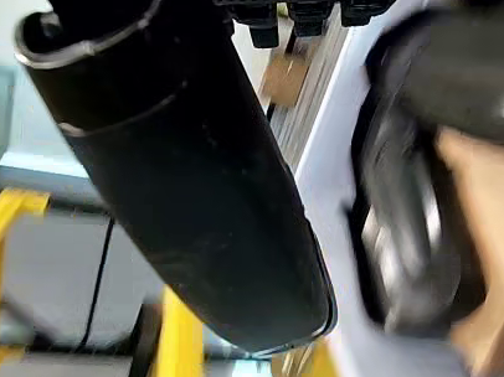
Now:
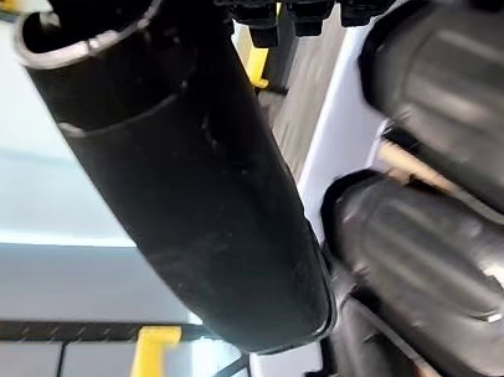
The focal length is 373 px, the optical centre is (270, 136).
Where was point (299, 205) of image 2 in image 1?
on the gripper
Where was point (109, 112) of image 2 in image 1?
on the gripper
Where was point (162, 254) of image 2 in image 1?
on the gripper
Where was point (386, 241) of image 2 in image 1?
[433, 45]
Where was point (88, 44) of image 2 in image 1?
on the gripper
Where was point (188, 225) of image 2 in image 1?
on the gripper
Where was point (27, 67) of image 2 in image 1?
on the gripper
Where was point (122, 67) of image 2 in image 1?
on the gripper
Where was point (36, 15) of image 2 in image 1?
on the gripper
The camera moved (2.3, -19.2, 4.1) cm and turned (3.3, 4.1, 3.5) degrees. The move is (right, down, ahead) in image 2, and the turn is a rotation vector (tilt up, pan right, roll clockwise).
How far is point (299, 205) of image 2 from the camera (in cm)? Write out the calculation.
Match in image 1: it moves with the camera, so can't triangulate
Depth by eye ~ 7.7 cm
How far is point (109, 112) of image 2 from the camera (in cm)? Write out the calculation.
Match in image 1: it moves with the camera, so can't triangulate
Depth by eye ~ 5.3 cm
